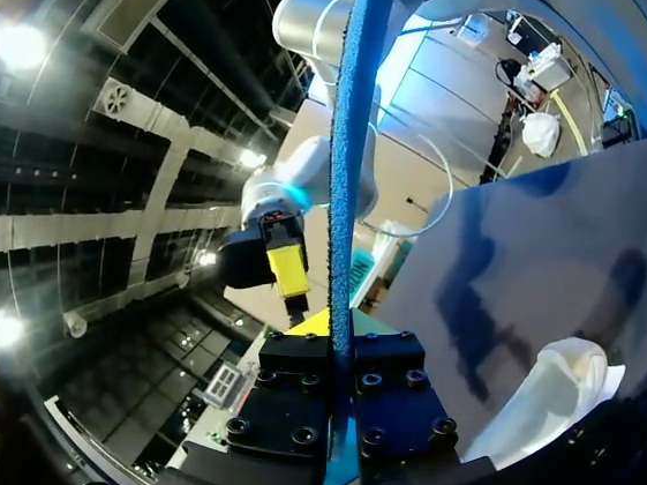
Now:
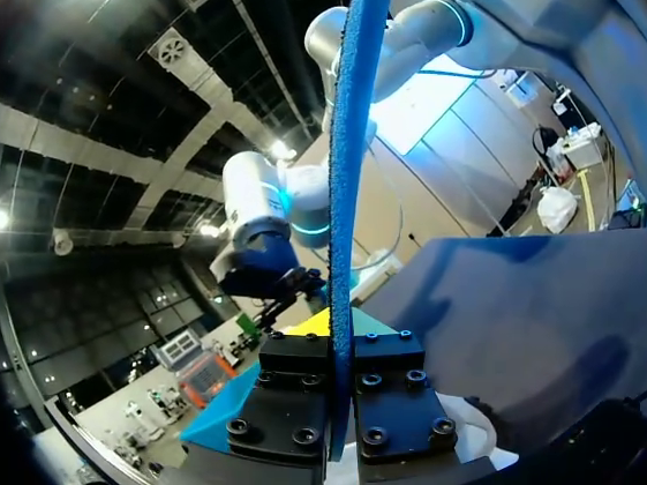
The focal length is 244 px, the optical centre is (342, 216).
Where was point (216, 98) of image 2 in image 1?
[173, 130]
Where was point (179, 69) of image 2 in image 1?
[129, 115]
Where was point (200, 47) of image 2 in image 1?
[143, 87]
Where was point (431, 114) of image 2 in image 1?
[394, 77]
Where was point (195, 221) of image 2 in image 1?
[192, 255]
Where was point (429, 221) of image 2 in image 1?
[423, 180]
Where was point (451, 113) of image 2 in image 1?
[411, 71]
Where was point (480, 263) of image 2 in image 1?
[506, 207]
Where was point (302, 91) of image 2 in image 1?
[254, 95]
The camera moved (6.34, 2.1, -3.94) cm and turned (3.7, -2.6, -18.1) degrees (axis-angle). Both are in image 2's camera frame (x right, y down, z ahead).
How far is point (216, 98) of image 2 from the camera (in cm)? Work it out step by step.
Same point in image 1: (173, 130)
Lens distortion: too large to triangulate
Depth ≈ 481.3 cm
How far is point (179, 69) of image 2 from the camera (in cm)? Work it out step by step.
Same point in image 1: (129, 115)
Lens distortion: too large to triangulate
Depth ≈ 361.2 cm
